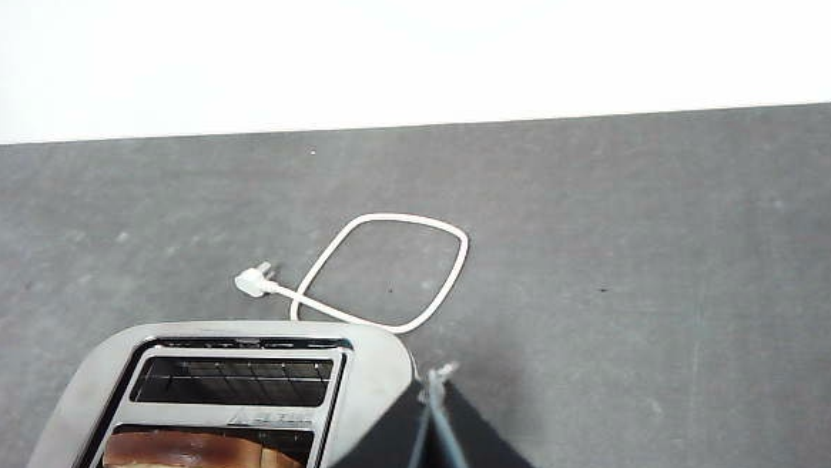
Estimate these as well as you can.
Input: The bread is the target. How far do I shift sideways and vertically to align (millimeters)? Count right and down as positive.
Output: (-157, 156)
Input: does the toaster fall within 200 mm of gripper tips
Output: No.
Input: In gripper-forward terms, how far away is the bread from the tips (millimeters)?
Output: 184
